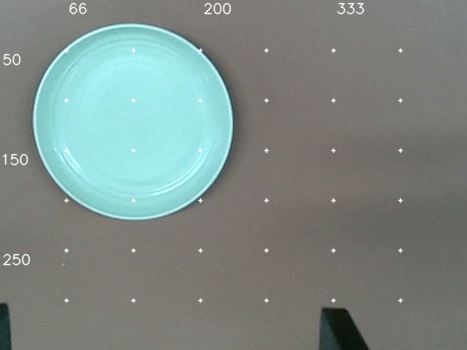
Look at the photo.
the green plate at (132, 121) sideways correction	0.060 m to the left
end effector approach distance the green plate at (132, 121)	0.387 m
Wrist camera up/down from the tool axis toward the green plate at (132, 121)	Up
